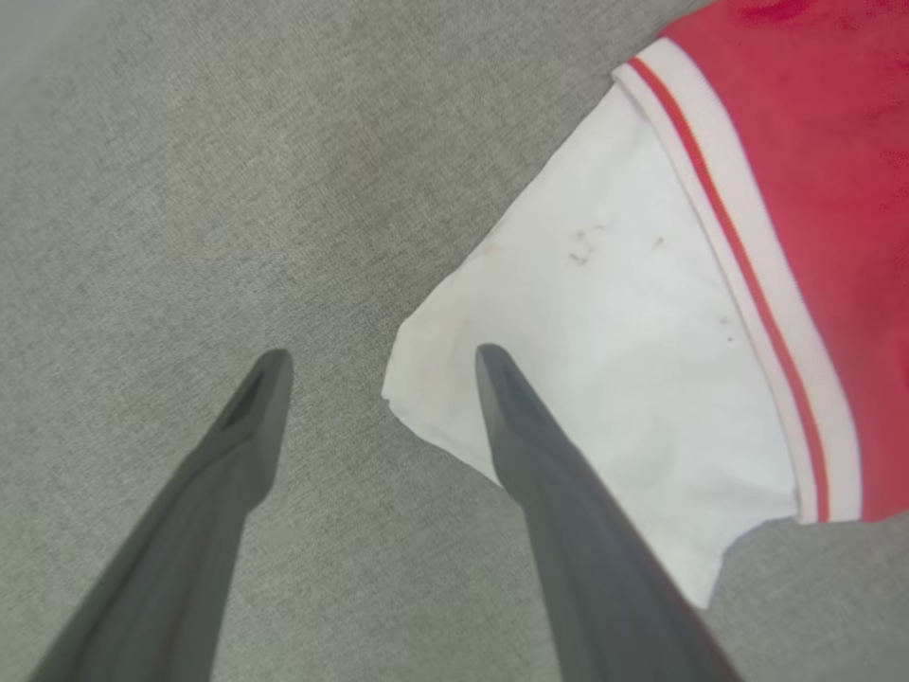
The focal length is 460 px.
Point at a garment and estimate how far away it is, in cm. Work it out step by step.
Pixel: (587, 285)
Endpoints: (488, 234), (794, 507)
Span in pixels = sqrt((794 - 488)**2 + (507 - 234)**2) = 410 px
Real span ~ 13.7 cm
Depth = focal length * real span / span in pixels = 460 * 13.7 / 410 = 15.4 cm
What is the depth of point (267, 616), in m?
0.168
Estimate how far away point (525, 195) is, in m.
0.154
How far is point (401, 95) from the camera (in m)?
0.159
